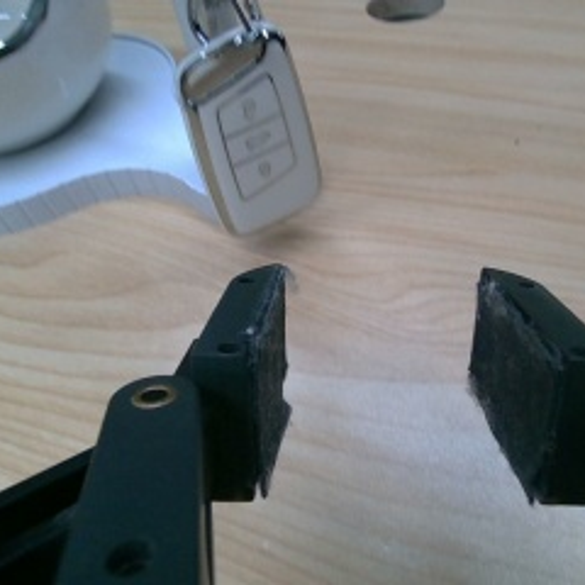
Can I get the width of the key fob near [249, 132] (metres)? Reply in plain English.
Somewhere near 0.04 m.

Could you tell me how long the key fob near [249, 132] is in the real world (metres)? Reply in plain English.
Approximately 0.06 m.

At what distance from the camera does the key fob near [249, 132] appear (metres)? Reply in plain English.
Around 0.17 m.

